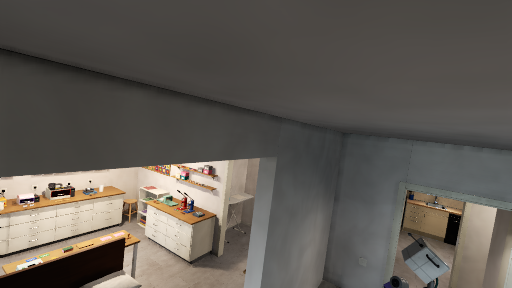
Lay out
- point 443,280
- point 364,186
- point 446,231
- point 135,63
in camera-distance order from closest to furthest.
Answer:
point 135,63
point 364,186
point 443,280
point 446,231

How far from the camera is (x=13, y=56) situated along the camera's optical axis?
0.42m

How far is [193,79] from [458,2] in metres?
0.43

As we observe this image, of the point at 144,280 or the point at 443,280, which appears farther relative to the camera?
the point at 443,280

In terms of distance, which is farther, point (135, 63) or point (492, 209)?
point (492, 209)

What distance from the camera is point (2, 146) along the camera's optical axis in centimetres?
42.6

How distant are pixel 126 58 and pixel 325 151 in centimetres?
205.3

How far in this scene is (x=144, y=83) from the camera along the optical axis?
63.6 centimetres

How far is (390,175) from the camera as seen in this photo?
250.1 centimetres

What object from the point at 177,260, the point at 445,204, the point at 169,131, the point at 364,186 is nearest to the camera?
the point at 169,131

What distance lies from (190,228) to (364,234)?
271.7 cm

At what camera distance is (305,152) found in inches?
69.41

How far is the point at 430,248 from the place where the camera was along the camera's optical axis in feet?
4.33

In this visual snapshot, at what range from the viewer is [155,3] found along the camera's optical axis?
0.18 meters

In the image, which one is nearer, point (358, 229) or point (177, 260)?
point (358, 229)

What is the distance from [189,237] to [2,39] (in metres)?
4.07

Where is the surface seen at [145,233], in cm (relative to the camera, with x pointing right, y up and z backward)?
(-221.5, -179.4, -462.5)

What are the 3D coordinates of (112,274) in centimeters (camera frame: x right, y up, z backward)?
(-168.2, -153.0, -270.4)

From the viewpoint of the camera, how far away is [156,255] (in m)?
4.16

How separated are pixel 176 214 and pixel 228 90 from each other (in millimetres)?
4072

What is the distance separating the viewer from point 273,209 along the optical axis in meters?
1.43

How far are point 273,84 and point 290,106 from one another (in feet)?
1.09

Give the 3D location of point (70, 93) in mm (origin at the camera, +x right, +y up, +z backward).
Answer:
(-402, 109, -500)
